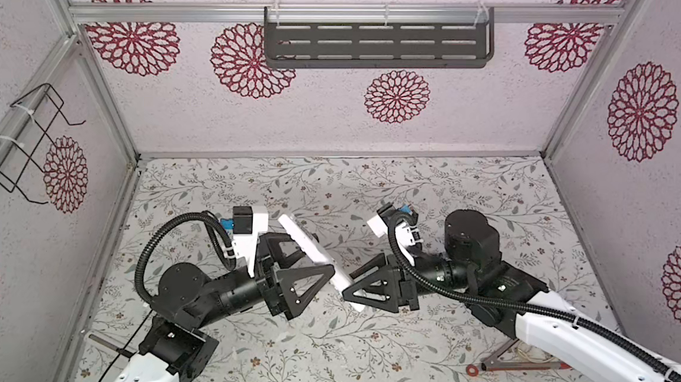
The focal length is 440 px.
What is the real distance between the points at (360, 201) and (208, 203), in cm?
39.1
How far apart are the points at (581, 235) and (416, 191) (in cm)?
43.1
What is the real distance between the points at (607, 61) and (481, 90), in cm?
27.7
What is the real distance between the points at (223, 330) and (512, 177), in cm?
83.8
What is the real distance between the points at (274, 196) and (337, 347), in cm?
42.7
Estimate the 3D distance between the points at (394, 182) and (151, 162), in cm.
67.5
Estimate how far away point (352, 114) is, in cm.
119.0
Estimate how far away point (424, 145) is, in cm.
127.8
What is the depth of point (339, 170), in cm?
121.1
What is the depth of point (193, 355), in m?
0.567
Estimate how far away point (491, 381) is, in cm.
85.0
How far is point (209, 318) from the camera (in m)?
0.601
